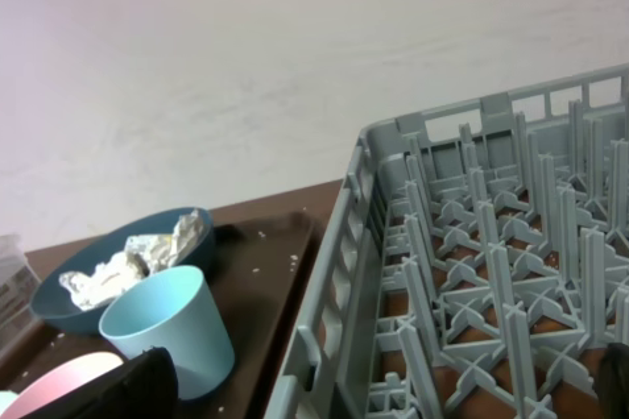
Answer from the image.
Assuming the bowl at (82,320) does not move, does the gripper need to slide leftward to line up with it?
a: No
b: Yes
-> b
Is the end effector positioned to the right of the light blue cup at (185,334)?
a: No
b: Yes
-> b
